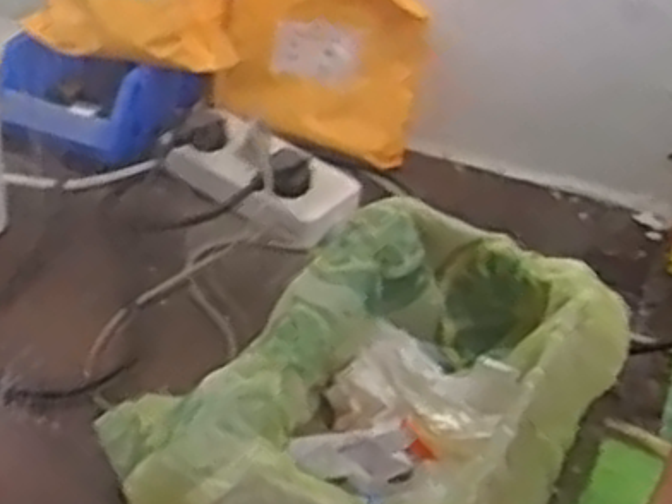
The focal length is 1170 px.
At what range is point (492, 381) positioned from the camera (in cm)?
67.6

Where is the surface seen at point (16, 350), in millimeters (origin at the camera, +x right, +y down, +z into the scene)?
(-204, 63, 745)

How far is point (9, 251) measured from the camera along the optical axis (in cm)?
82.8

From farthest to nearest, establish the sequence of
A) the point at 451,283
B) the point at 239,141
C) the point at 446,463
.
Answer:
1. the point at 239,141
2. the point at 451,283
3. the point at 446,463

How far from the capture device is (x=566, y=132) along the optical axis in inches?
37.65

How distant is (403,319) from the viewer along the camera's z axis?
2.432 ft

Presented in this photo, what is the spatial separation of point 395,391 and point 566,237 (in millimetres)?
298

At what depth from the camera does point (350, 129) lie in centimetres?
96.8

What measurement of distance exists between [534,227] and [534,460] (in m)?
0.346

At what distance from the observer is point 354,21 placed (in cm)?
92.4

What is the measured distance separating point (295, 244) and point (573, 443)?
0.264 m

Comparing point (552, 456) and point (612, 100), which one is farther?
point (612, 100)

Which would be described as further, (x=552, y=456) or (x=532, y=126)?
(x=532, y=126)

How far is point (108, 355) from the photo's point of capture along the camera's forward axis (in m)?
0.761

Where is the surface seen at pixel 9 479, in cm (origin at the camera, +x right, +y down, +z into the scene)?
(-18.6, 12.9, 66.6)

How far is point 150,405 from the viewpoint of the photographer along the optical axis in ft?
2.183

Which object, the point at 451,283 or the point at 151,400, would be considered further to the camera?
the point at 451,283

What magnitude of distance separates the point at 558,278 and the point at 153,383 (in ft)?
0.853

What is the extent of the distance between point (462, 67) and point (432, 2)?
60mm

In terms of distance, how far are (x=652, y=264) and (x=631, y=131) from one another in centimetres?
10.9

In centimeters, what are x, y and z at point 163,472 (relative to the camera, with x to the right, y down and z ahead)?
(-8.4, 10.8, 57.6)

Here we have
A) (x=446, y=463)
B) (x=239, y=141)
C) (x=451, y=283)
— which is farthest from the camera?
(x=239, y=141)

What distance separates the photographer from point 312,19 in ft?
3.060
